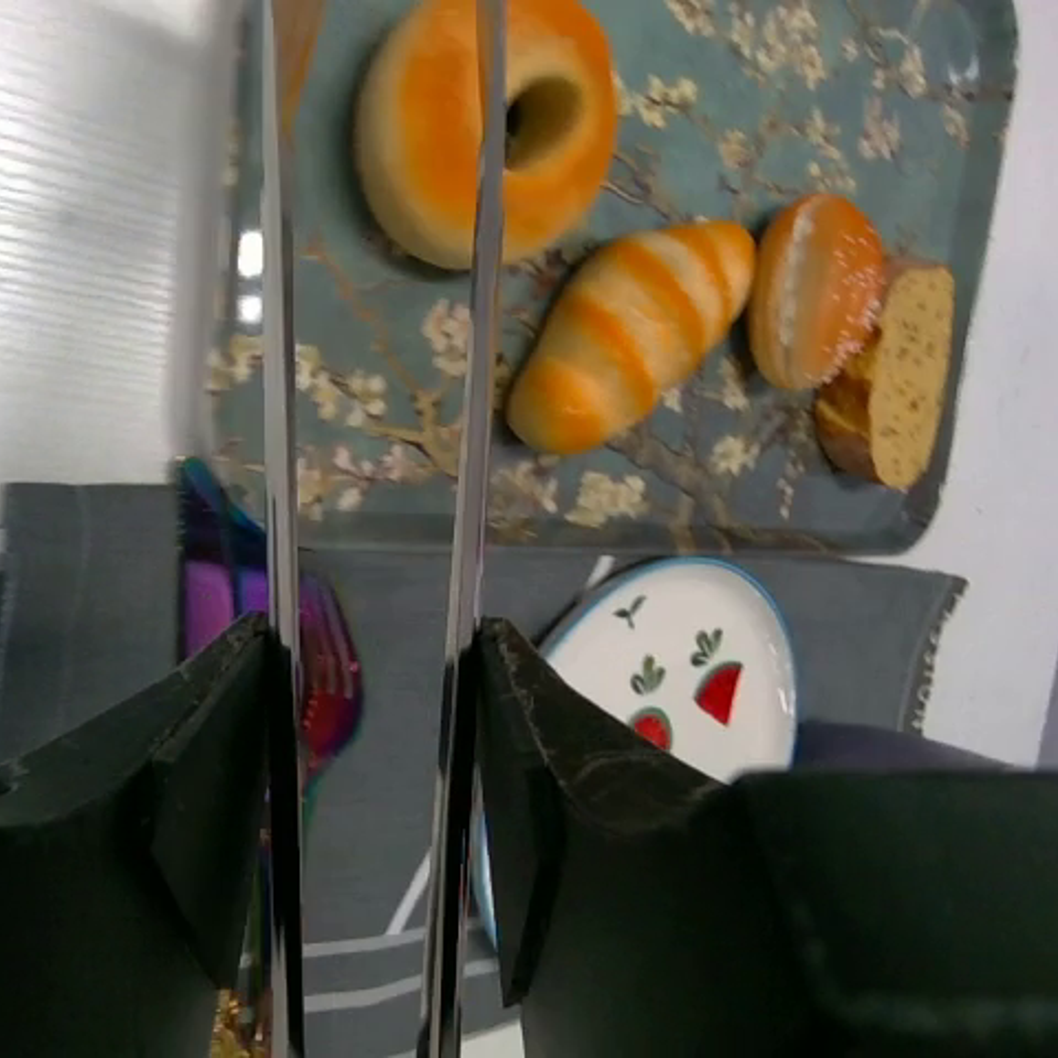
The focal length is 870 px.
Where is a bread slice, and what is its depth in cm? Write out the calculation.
Position in the image: (880, 408)
Opposite edges: (862, 475), (915, 264)
Span in the image = √((915 − 862)² + (475 − 264)²) = 218 px
Real span ≈ 10.6 cm
Distance from the camera = focal length × real span / span in the image = 870 × 10.6 / 218 = 42.3 cm
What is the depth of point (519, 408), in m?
0.312
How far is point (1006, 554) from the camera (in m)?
0.601
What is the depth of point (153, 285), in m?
0.249
